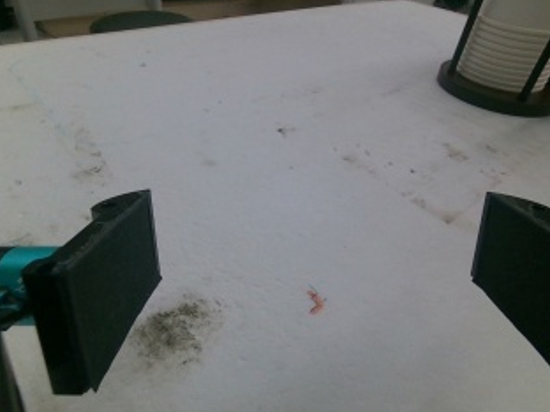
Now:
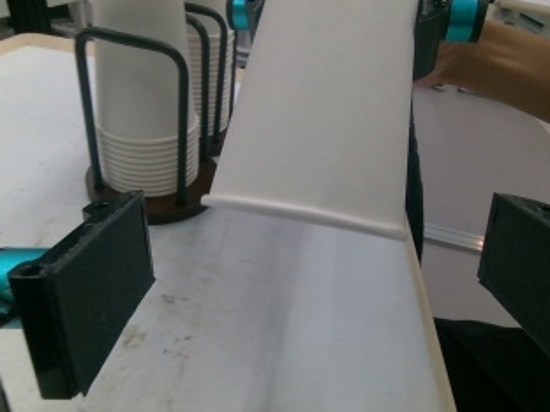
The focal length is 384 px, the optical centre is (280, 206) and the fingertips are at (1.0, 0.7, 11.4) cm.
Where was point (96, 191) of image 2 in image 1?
[448, 75]
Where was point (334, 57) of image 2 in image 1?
out of view
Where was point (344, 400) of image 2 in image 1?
out of view
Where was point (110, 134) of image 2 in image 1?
[488, 21]
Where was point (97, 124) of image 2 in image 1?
[481, 11]
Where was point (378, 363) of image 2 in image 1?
out of view
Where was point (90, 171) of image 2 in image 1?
[448, 61]
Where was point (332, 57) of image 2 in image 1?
out of view
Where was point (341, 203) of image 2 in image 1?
out of view
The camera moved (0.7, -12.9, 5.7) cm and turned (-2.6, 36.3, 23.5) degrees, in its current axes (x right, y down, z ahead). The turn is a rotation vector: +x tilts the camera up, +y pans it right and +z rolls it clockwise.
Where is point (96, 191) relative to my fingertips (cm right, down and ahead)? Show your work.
In image 1: (448, 75)
Lens distortion: small
Without the rotation = (448, 75) rotated by (2.6, -36.3, -23.5) degrees = (131, 52)
Shift in y = 52 - 191 = -139 px
Pixels from centre = 52 - 206 = -154 px
Depth = (focal length * move down - pixels from centre * move ahead) / shift = (384 * (-12.9) - (-154) * 5.7) / (-139) = (-4953.6 - (-877.8)) / (-139) = -4075.8 / (-139) = 29.3 cm
Right of the camera ~ -14.2 cm
Down from the camera ~ -1.2 cm
Offset = (right, down, depth) - fingertips = (-14.2, -1.2, 29.3) - (1.0, 0.7, 11.4) = (-15.2, -1.9, 17.9) cm
Would the fingertips close on that exact spot? no
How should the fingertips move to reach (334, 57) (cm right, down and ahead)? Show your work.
In image 1: out of view, so can't triangulate
Depth ~ 13.3 cm
Right of the camera = (x - centre x) * depth / focal length = (334 - 280) * 13.3 / 384 = 1.9 cm
Down from the camera = (y - centre y) * depth / focal length = (57 - 206) * 13.3 / 384 = -5.2 cm
Offset = (right, down, depth) - fingertips = (1.9, -5.2, 13.3) - (1.0, 0.7, 11.4) = (0.9, -5.9, 1.9) cm
Would the fingertips close on that exact spot? no
